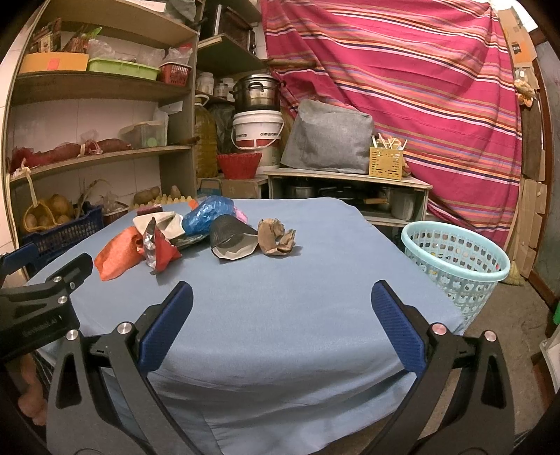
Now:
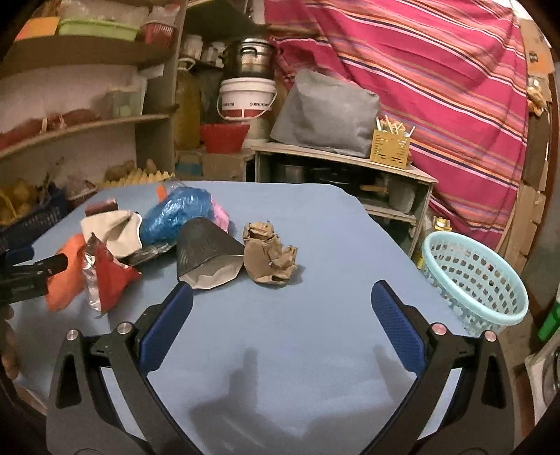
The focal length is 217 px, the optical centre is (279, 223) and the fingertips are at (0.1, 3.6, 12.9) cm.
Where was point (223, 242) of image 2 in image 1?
[244, 228]
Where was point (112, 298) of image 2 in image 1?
[162, 265]
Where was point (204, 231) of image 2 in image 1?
[230, 222]
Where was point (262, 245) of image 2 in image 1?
[269, 224]
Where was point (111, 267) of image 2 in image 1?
[163, 243]
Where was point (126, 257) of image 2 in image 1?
[174, 239]
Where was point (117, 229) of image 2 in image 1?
[164, 223]
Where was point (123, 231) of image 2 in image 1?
[169, 225]
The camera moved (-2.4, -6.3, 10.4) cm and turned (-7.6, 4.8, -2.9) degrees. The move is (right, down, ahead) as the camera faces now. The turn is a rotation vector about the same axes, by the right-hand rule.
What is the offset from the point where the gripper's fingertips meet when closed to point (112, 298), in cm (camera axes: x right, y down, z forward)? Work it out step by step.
Same point in image 1: (162, 265)
Lens distortion: too large to triangulate
Depth ~ 16.4 cm
Right of the camera ~ -17.3 cm
Down from the camera ~ 7.8 cm
Offset = (right, down, depth) - fingertips = (-17.3, 7.8, 16.4) - (0.1, 3.6, 12.9) = (-17.4, 4.2, 3.5) cm
Between the fingers? no
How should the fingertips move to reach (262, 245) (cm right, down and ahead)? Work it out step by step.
Same point in image 1: (269, 224)
Lens distortion: small
Corrected for the turn = (269, 224) rotated by (7.6, -4.8, 2.9) degrees = (251, 194)
Parallax in y = 194 - 245 = -51 px
Pixels from centre = 194 - 223 = -29 px
Depth = (focal length * move down - pixels from centre * move ahead) / parallax = (217 * (-6.3) - (-29) * 10.4) / (-51) = (-1367.1 - (-301.6)) / (-51) = -1065.5 / (-51) = 20.9 cm
Right of the camera = (x - centre x) * depth / focal length = (262 - 279) * 20.9 / 217 = -1.6 cm
Down from the camera = (y - centre y) * depth / focal length = (245 - 223) * 20.9 / 217 = 2.1 cm
Offset = (right, down, depth) - fingertips = (-1.6, 2.1, 20.9) - (0.1, 3.6, 12.9) = (-1.7, -1.5, 8.0) cm
Between the fingers? no
